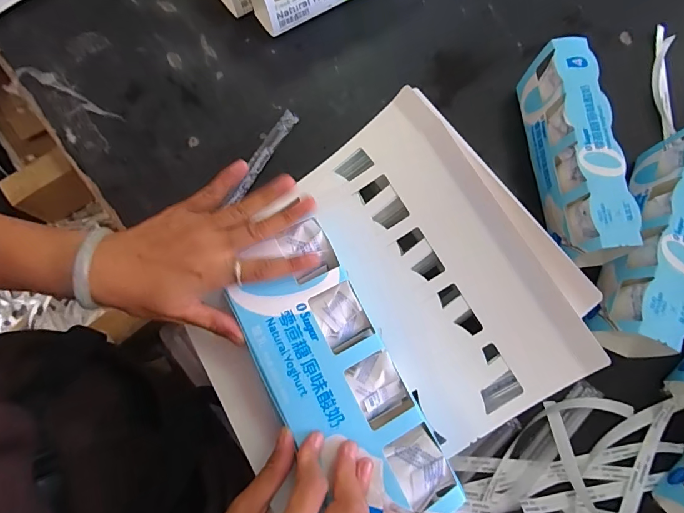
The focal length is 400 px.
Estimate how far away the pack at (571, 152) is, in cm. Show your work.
Edge pixels: (546, 45), (606, 263)
Physical size ~ 28.7 cm
Size in the image = sqrt((606 - 546)**2 + (263 - 45)**2) = 226 px
Depth = focal length * physical size / size in the image = 400 * 28.7 / 226 = 50.8 cm
